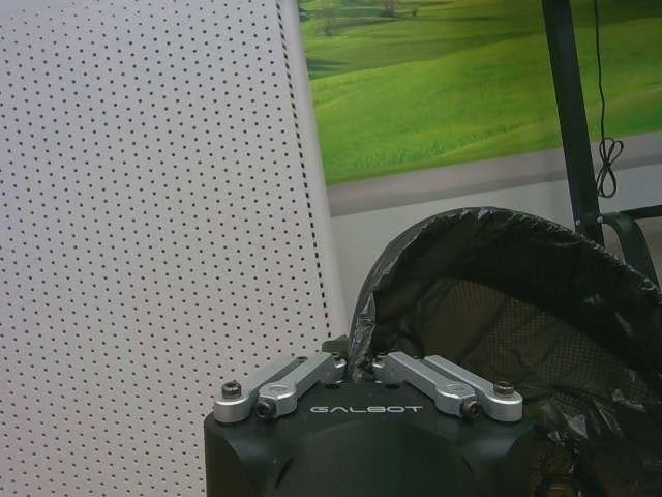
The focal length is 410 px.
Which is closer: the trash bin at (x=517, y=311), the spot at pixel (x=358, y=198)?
The nearer one is the trash bin at (x=517, y=311).

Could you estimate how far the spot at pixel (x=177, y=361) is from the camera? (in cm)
Its depth is about 56.2 centimetres.

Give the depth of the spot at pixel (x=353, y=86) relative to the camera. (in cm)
Its depth is about 108.1 centimetres.

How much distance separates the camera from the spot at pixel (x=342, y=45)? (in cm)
107.8 centimetres or so.

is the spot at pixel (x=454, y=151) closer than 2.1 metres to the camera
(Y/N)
Y

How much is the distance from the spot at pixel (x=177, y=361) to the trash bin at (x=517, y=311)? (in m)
That's roughly 0.454 metres.

